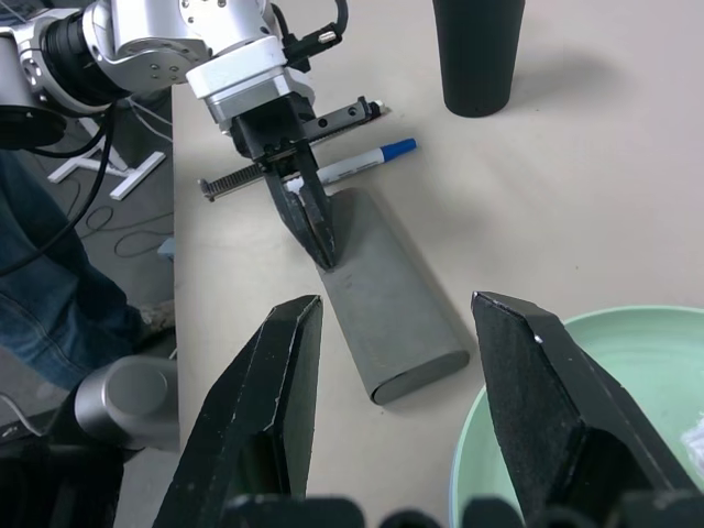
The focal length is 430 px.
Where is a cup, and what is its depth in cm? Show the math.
Position in the image: (479, 54)
Edge pixels: (440, 58), (515, 58)
Size in pixels = 515 - 440 = 75 px
Physical size ~ 6.0 cm
Depth = focal length * physical size / size in pixels = 430 * 6.0 / 75 = 34.4 cm
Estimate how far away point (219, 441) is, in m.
0.06
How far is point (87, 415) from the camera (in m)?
0.38
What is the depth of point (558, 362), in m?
0.07
